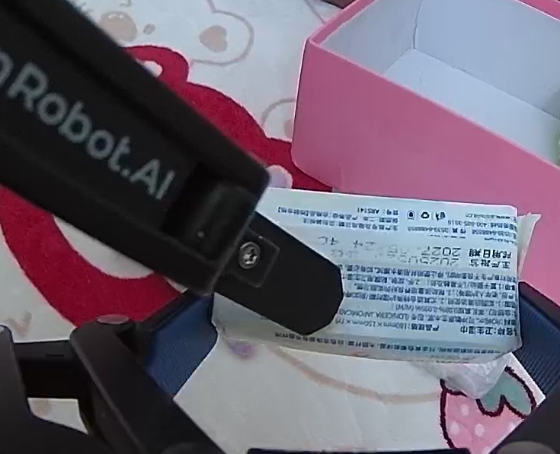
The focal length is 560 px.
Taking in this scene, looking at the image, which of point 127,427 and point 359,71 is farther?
point 359,71

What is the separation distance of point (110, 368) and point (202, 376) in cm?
23.2

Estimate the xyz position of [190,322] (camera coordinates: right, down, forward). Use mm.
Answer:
(-19, 21, 119)

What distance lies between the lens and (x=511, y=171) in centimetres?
29.1

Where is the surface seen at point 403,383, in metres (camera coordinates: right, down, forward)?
(0.069, 0.092, 0.314)

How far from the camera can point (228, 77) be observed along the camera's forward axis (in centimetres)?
45.8

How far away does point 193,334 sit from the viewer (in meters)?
0.12

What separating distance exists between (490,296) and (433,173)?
0.22 m

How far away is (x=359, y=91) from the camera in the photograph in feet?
1.05

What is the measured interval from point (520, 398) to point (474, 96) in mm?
275

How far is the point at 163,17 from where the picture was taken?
50.7 cm

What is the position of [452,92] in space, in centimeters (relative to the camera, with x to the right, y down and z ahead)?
(15.0, -11.7, 47.1)

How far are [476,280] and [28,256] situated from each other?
0.29m

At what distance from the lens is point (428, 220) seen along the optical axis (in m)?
0.13

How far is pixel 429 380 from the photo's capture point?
0.32m

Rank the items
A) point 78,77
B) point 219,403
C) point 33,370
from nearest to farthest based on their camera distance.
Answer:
1. point 78,77
2. point 33,370
3. point 219,403

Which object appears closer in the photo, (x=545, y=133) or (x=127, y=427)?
(x=127, y=427)

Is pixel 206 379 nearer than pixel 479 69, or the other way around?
pixel 206 379

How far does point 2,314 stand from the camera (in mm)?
303

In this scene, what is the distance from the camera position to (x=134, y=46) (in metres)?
0.48

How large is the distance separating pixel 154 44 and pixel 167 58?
0.085 feet

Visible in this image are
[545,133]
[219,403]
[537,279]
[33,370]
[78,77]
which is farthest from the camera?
[545,133]

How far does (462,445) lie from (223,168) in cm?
27.7
